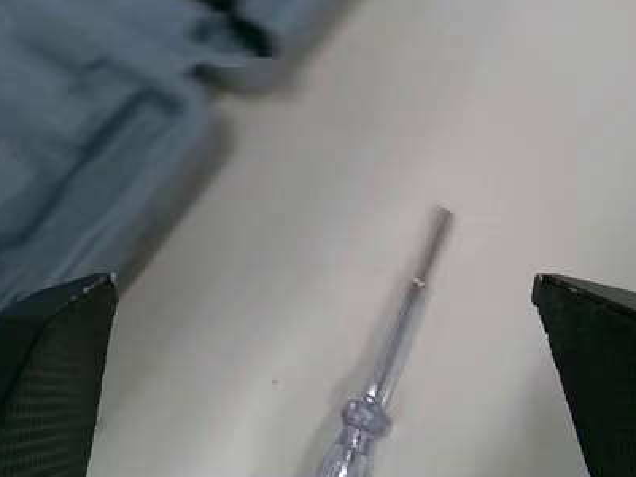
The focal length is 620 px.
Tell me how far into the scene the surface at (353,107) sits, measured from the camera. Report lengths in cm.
19.4

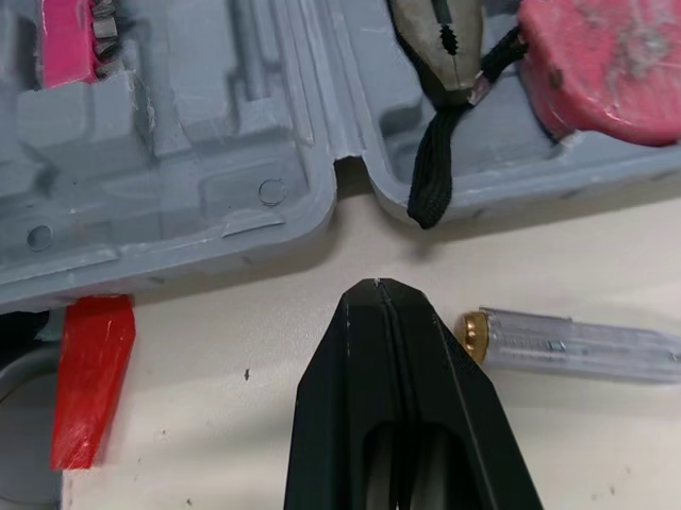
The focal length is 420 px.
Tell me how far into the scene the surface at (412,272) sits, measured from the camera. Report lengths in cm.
10.9

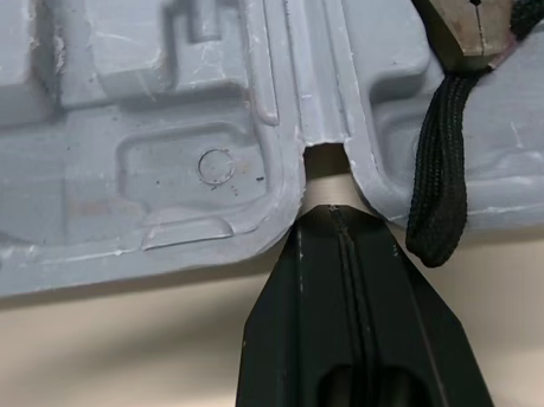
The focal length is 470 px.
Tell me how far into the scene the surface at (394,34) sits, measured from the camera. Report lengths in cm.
9.3

